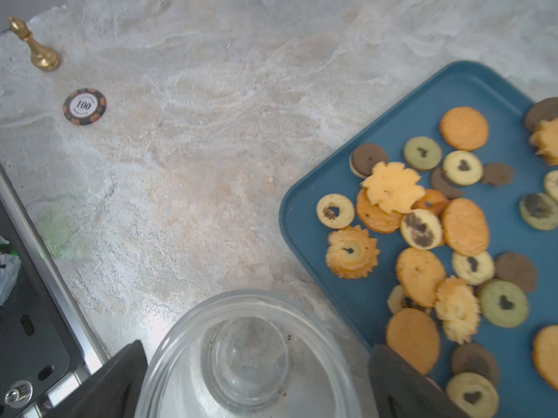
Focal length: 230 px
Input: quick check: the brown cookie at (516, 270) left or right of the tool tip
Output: For the brown cookie at (516, 270), it's right.
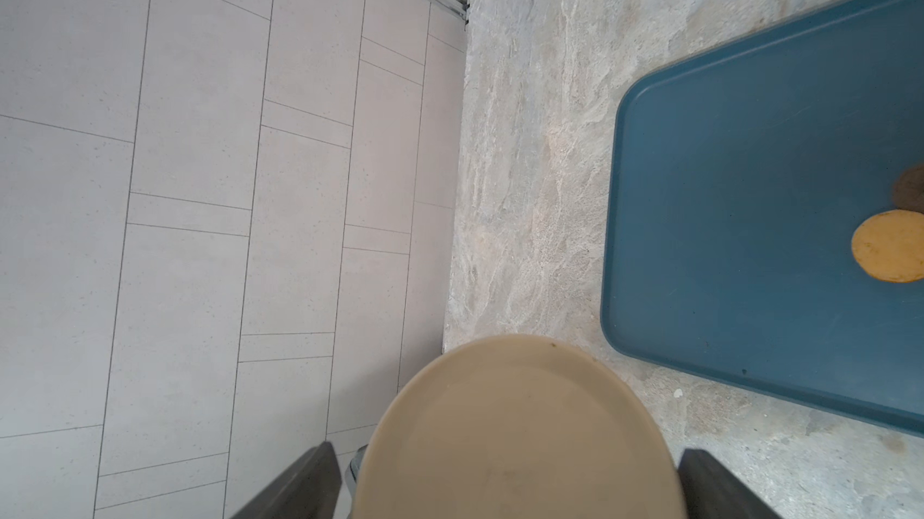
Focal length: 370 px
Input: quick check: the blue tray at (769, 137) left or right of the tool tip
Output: For the blue tray at (769, 137), it's right.
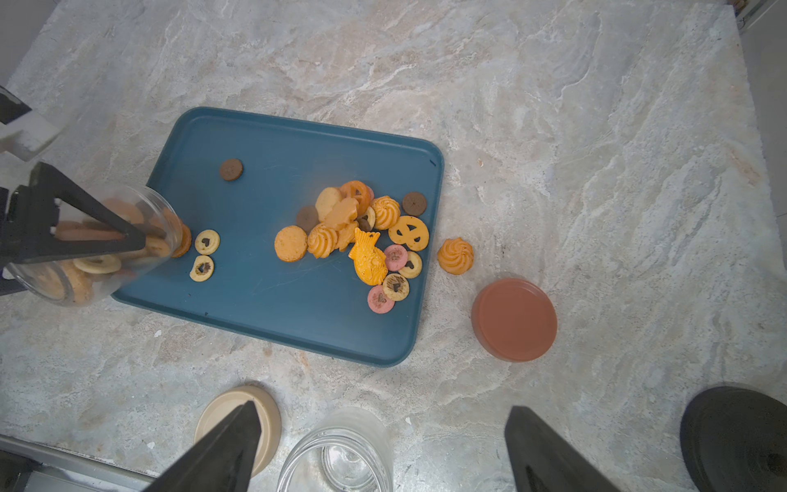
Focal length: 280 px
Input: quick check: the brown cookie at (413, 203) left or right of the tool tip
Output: For the brown cookie at (413, 203), it's right.
